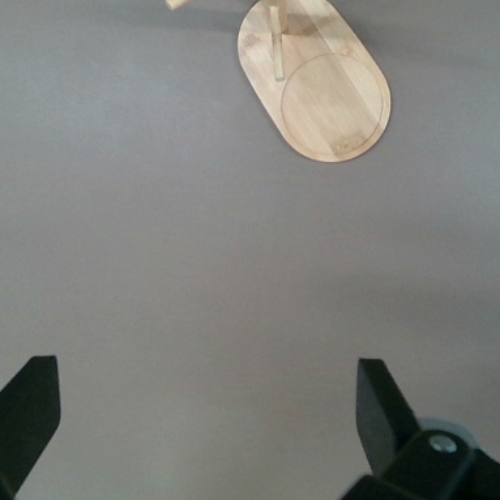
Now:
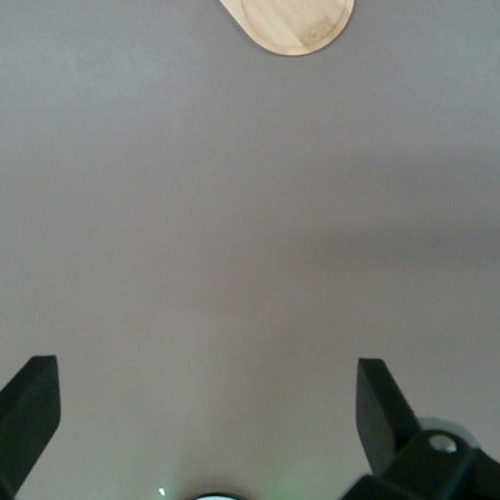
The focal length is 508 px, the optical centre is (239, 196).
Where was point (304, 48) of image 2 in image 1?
[335, 157]
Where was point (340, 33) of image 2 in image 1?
[370, 147]
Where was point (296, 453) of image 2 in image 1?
out of view
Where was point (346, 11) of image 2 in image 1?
[379, 127]
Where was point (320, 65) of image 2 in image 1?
[348, 174]
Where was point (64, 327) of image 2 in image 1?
[63, 384]
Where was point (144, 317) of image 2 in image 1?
[141, 389]
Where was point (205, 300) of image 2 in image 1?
[203, 382]
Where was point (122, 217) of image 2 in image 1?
[136, 287]
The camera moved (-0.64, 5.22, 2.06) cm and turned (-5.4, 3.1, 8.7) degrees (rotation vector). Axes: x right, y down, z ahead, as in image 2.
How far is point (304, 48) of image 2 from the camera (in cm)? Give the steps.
Match in image 1: (335, 157)
Lens distortion: small
With the camera's turn undone = (335, 157) rotated by (5.4, -3.1, -8.7) degrees = (297, 97)
Disparity in y = 97 - 48 = 49 px
Pixels from centre = 97 - 196 = -99 px
Depth = (focal length * move down - pixels from centre * move ahead) / disparity = (508 * 5.22 - (-99) * 2.06) / 49 = (2651.76 - (-203.94)) / 49 = 2855.7 / 49 = 58.3 cm
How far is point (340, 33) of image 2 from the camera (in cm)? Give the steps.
Match in image 1: (370, 147)
Lens distortion: small
With the camera's turn undone = (370, 147) rotated by (5.4, -3.1, -8.7) degrees = (330, 82)
Disparity in y = 82 - 33 = 49 px
Pixels from centre = 82 - 196 = -114 px
Depth = (focal length * move down - pixels from centre * move ahead) / disparity = (508 * 5.22 - (-114) * 2.06) / 49 = (2651.76 - (-234.84)) / 49 = 2886.6 / 49 = 58.9 cm
